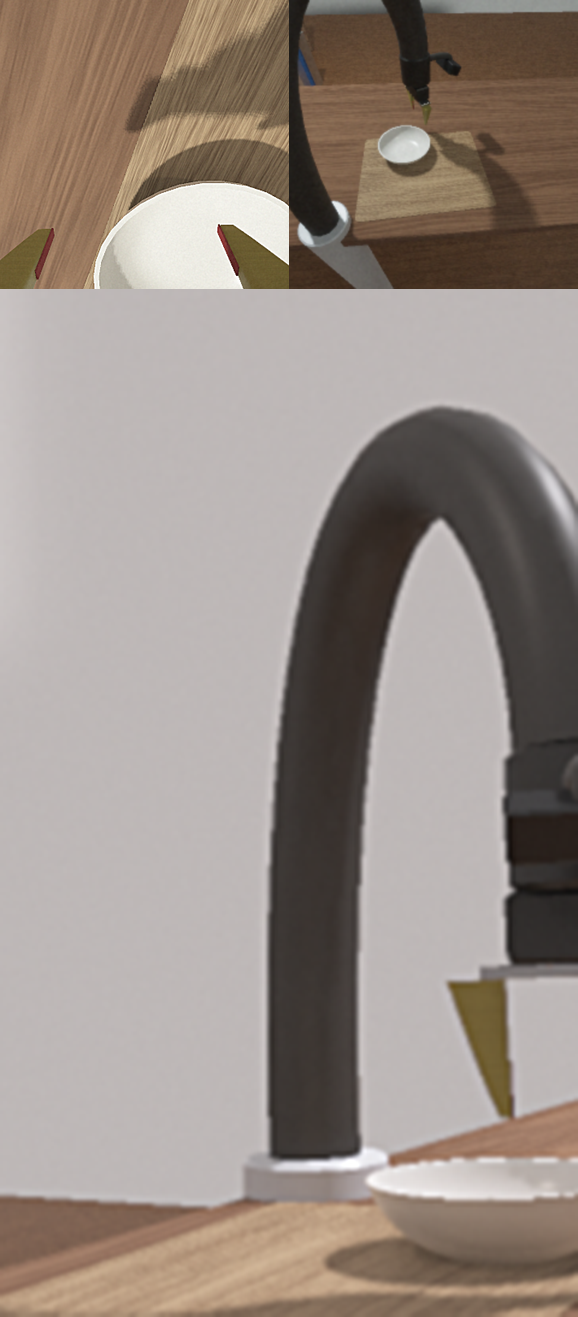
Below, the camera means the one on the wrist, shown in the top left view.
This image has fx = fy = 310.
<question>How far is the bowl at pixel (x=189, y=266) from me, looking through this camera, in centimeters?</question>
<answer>21 cm</answer>
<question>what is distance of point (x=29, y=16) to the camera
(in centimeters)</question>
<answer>16 cm</answer>
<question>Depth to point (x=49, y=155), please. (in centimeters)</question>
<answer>19 cm</answer>
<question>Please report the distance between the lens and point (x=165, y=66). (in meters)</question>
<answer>0.17 m</answer>
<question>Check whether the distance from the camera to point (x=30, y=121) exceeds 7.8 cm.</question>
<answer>Yes</answer>
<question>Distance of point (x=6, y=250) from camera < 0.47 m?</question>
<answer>Yes</answer>
